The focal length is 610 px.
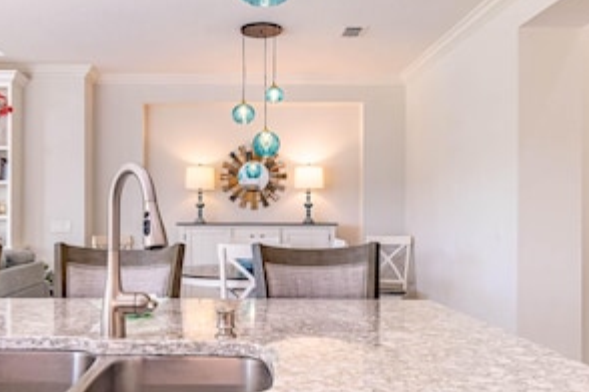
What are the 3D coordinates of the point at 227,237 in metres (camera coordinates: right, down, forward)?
(-0.72, 0.43, 6.25)

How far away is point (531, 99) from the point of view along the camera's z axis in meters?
3.89

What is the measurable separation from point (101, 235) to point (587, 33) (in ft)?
15.2

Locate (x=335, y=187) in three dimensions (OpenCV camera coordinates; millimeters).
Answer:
(414, -92, 6653)

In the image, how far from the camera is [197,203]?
6453mm

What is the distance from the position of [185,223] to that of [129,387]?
16.5 ft

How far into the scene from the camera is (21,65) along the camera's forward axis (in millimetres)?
5591

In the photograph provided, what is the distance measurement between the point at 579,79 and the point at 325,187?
3.10 meters

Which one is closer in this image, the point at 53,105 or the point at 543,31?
the point at 543,31

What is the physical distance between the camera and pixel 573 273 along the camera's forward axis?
152 inches

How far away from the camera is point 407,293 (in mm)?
5651

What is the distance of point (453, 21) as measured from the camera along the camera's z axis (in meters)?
4.69

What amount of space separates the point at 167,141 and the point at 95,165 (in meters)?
0.82

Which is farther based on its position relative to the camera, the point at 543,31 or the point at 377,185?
the point at 377,185

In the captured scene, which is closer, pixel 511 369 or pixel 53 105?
pixel 511 369

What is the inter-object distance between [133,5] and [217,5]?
581 millimetres

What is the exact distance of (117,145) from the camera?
6.23 metres

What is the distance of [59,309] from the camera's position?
175 centimetres

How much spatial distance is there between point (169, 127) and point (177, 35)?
1747 millimetres

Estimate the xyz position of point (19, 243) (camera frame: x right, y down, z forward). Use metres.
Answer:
(-2.69, 0.46, 5.61)

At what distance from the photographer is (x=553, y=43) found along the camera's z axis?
3.92 metres

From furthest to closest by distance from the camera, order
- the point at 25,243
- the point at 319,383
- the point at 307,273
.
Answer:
the point at 25,243, the point at 307,273, the point at 319,383

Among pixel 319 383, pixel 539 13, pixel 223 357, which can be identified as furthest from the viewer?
pixel 539 13
